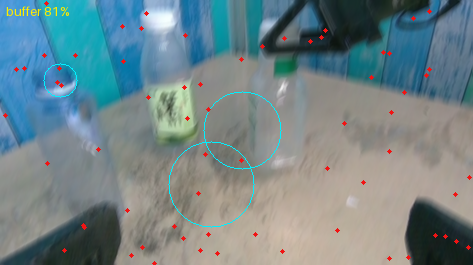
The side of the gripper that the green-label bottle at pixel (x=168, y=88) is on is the left.
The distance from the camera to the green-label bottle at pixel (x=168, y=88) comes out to 15.5 inches.
